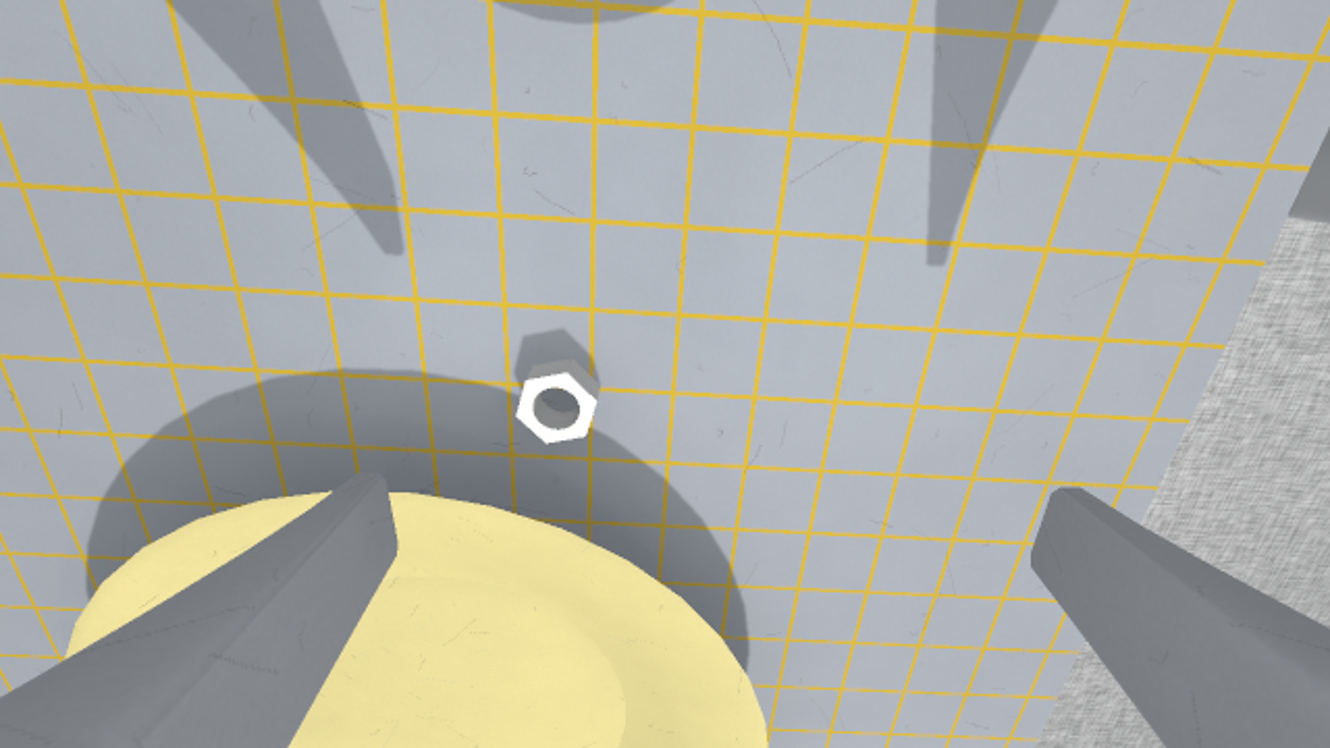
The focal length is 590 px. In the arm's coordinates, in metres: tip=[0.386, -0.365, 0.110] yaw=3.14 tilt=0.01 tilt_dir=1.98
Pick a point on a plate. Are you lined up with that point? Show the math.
Plate: at (481, 636)
Spot straight below the gripper: (700, 395)
Offset right in the image ≈ -0.058 m
Offset up in the image ≈ -0.074 m
Image right, in the arm's axes = (cos(yaw), sin(yaw)) = (cos(3.14), sin(3.14)) = (-1.000, 0.002)
Image up, in the arm's axes = (-sin(yaw), cos(yaw)) = (-0.002, -1.000)
Move = offset right * image right + offset up * image up = -0.058 * (-1.000, 0.002) + (-0.074) * (-0.002, -1.000) = (0.058, 0.074) m
New position = tip + move = (0.386, -0.365) + (0.058, 0.074) = (0.444, -0.291) m
Length of the move = sqrt(0.058^2 + 0.074^2) = 0.094 m
Lined up (within 0.02 m)? 0.094 >= 0.02, so no
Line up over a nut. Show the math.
Nut: at (551, 418)
Spot straight below the gripper: (700, 395)
Offset right in the image ≈ -0.035 m
Offset up in the image ≈ -0.005 m
Image right, in the arm's axes = (cos(yaw), sin(yaw)) = (cos(3.14), sin(3.14)) = (-1.000, 0.002)
Image up, in the arm's axes = (-sin(yaw), cos(yaw)) = (-0.002, -1.000)
Move = offset right * image right + offset up * image up = -0.035 * (-1.000, 0.002) + (-0.005) * (-0.002, -1.000) = (0.035, 0.005) m
New position = tip + move = (0.386, -0.365) + (0.035, 0.005) = (0.421, -0.360) m
Length of the move = sqrt(0.035^2 + 0.005^2) = 0.035 m
Already lined up (within 0.02 m)? 0.035 >= 0.02, so no
